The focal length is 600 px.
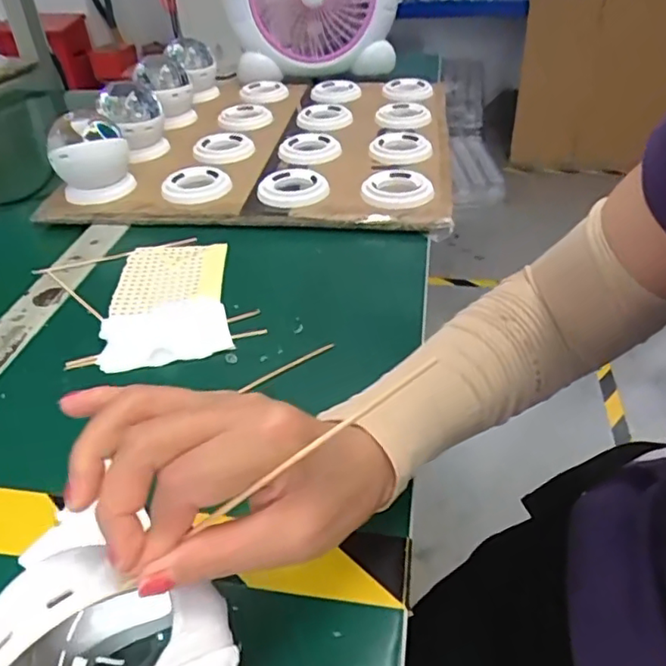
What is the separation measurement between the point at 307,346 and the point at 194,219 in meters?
0.232

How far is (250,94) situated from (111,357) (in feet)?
2.086

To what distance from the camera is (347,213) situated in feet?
1.930

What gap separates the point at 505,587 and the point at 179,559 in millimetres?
375

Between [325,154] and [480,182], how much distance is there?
1961 mm

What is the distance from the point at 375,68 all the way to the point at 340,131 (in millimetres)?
307

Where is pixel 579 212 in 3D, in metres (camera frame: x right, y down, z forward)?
(1.110, -0.544, 2.688)

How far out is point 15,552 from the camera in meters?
0.318

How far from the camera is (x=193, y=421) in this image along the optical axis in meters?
0.217

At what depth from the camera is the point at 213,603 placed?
22.8 cm

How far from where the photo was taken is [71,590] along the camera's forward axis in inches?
8.35

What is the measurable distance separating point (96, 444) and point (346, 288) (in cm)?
30.8

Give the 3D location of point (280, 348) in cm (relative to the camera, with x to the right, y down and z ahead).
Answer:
(-3.9, 1.1, 44.1)

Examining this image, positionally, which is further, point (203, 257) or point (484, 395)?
point (203, 257)

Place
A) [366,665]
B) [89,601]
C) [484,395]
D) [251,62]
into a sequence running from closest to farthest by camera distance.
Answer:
[89,601] → [366,665] → [484,395] → [251,62]

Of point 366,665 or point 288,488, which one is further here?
point 366,665

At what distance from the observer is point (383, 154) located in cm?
68.8

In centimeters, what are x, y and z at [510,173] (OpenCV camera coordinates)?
(78.5, -70.5, 263.9)

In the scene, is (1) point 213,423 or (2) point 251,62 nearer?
(1) point 213,423

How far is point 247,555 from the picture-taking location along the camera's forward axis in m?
0.216

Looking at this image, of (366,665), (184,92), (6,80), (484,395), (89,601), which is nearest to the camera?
(89,601)

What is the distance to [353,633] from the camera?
279 millimetres

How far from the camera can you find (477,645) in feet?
1.560
